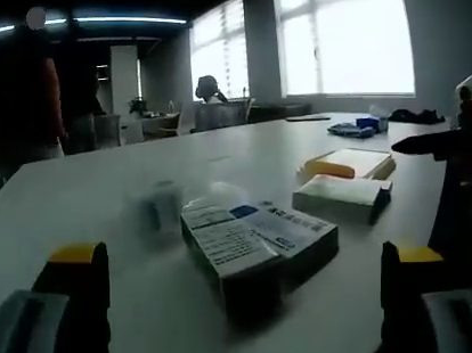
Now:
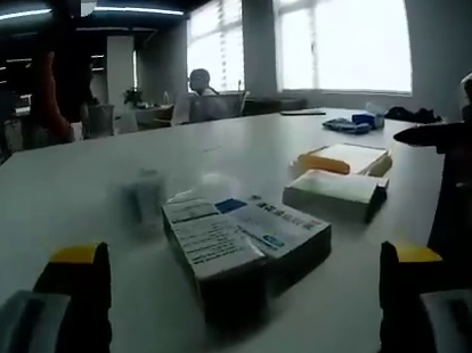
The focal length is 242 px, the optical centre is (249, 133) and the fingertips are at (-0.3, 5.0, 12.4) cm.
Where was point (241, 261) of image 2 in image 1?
[257, 260]
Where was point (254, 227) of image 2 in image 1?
[267, 230]
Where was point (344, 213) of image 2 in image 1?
[350, 215]
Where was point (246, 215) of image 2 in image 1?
[259, 220]
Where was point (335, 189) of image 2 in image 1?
[341, 193]
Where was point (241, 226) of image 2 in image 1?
[255, 230]
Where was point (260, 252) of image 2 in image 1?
[274, 252]
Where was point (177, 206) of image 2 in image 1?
[193, 213]
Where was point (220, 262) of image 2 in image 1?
[239, 262]
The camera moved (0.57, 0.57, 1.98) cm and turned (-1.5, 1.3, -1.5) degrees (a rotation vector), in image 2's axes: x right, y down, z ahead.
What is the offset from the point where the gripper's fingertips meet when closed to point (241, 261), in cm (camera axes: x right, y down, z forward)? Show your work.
In image 1: (257, 260)
Lens distortion: too large to triangulate
Estimated depth ≈ 14.6 cm
Right of the camera ≈ -0.6 cm
Down from the camera ≈ 8.6 cm
From the fingertips = (right, down, depth) − fingertips = (-0.6, 8.6, 14.6) − (-0.3, 5.0, 12.4) = (-0.3, 3.6, 2.2) cm
Is that point where the fingertips would close? no
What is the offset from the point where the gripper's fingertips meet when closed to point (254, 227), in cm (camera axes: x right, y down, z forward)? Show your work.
In image 1: (267, 230)
Lens distortion: small
Corrected for the turn = (267, 230) rotated by (1.5, -1.3, 1.5) degrees = (259, 223)
Disparity in x = 259 − 254 = 5 px, too small to triangulate
Estimated depth ≈ 22.7 cm
Right of the camera ≈ 0.5 cm
Down from the camera ≈ 9.4 cm
From the fingertips = (right, down, depth) − fingertips = (0.5, 9.4, 22.7) − (-0.3, 5.0, 12.4) = (0.8, 4.4, 10.3) cm
Is that point where the fingertips would close? no
